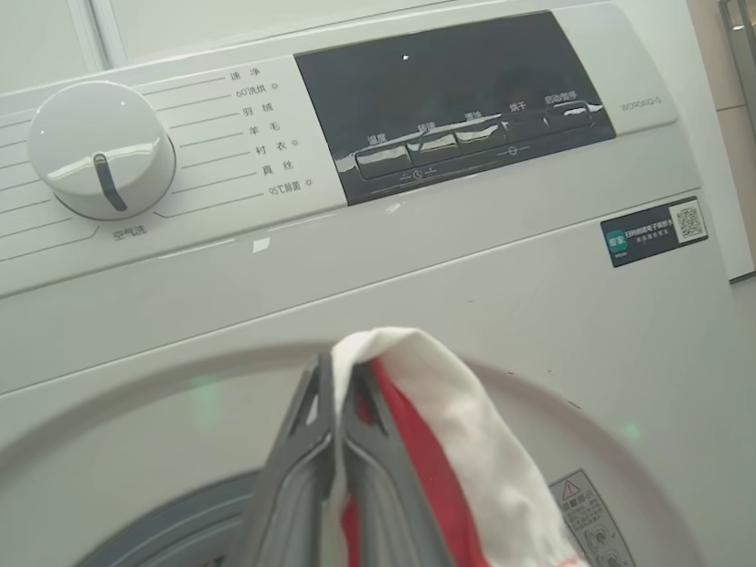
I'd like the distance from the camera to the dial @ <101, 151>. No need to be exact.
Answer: around 17 centimetres
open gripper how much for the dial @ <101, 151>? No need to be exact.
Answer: around 5 centimetres
